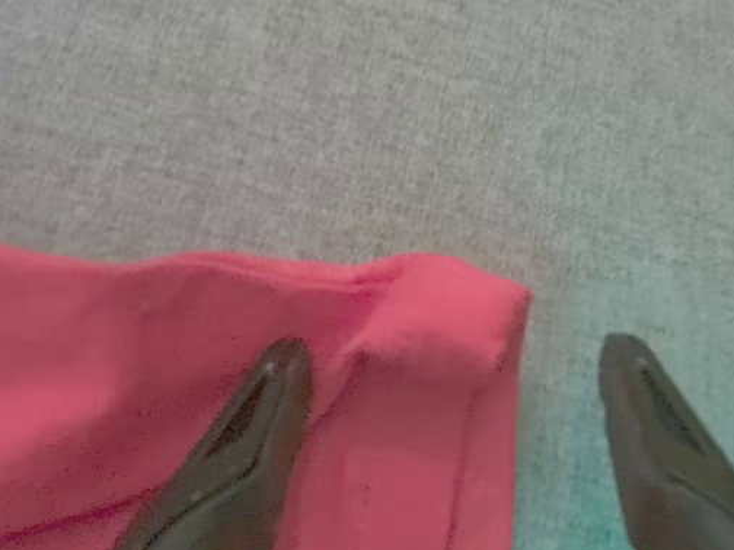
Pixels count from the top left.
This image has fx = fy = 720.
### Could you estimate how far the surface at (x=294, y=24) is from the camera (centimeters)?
14.2 centimetres

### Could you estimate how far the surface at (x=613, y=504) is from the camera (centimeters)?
10.6 centimetres

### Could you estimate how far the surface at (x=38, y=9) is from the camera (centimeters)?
14.1 centimetres

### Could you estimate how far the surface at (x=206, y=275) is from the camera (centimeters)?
11.2 centimetres

